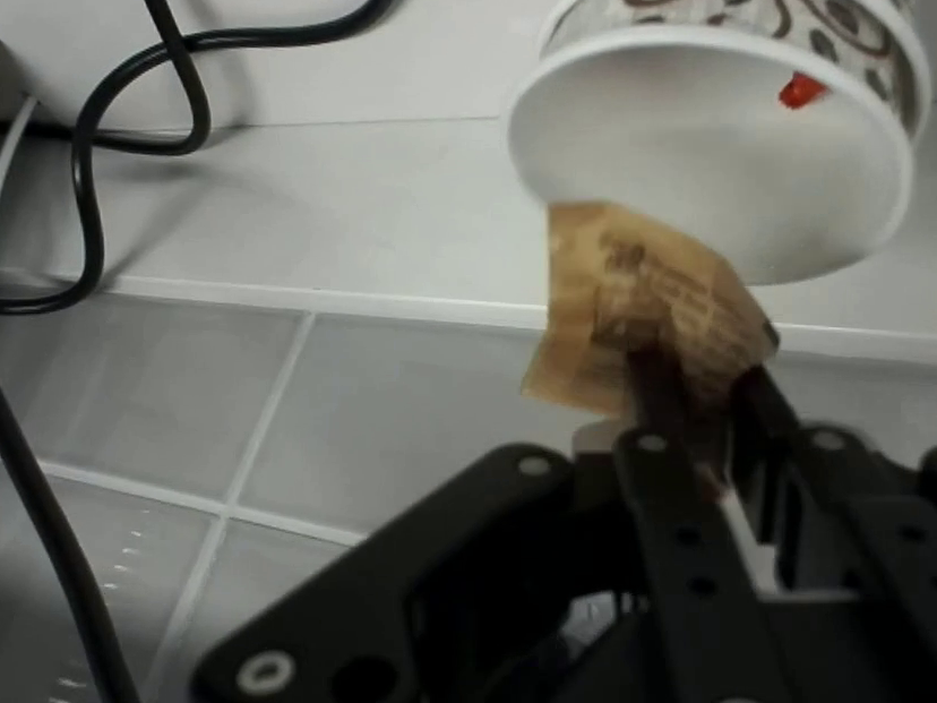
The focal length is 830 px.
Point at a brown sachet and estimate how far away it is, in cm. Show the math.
Pixel: (646, 291)
Opposite edges: (549, 300), (775, 334)
Apparent span = √((775 - 549)² + (334 - 300)²) = 229 px
Physical span ≈ 4.4 cm
Distance from the camera = focal length · physical span / apparent span = 830 · 4.4 / 229 = 15.9 cm
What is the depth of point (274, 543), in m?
0.349
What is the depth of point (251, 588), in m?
0.343
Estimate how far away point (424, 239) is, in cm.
38.4
